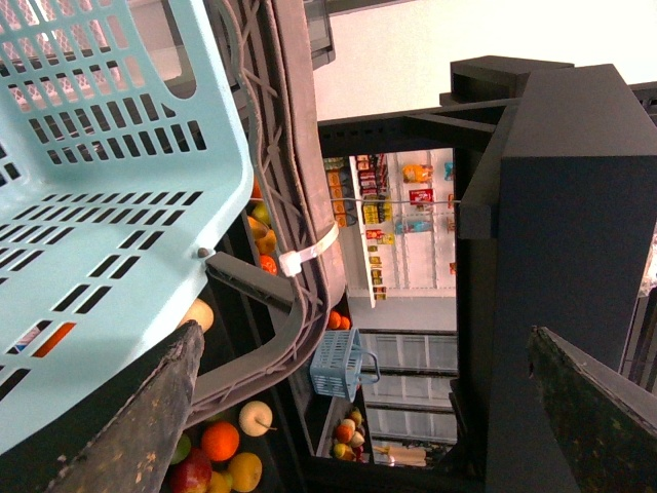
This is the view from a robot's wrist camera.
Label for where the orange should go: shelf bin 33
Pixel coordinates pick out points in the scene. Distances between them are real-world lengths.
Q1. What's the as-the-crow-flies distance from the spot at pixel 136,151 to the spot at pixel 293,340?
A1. Measured point to point, the spot at pixel 136,151 and the spot at pixel 293,340 are 10.0 inches apart.

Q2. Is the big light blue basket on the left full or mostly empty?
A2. The big light blue basket looks mostly empty.

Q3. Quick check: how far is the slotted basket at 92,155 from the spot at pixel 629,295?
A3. The slotted basket at 92,155 and the spot at pixel 629,295 sit about 17.4 inches from each other.

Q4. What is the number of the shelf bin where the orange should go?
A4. The orange should go in shelf bin 33.

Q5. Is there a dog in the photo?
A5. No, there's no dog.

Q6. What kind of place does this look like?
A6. A grocery store or a mock-up of one

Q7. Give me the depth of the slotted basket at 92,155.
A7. The depth of the slotted basket at 92,155 is 13.4 inches.

